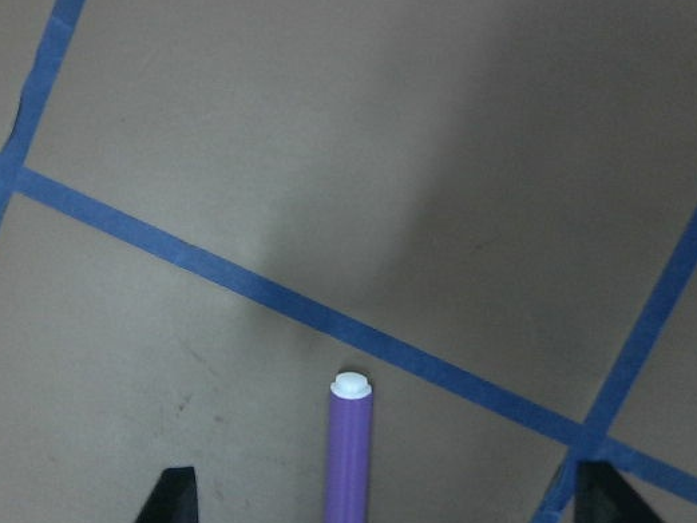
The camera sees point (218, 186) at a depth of 22.8 cm.
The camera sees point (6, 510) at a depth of 25.0 cm.
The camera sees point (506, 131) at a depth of 22.3 cm.
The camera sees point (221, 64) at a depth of 22.0 cm.
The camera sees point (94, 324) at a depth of 23.7 cm.
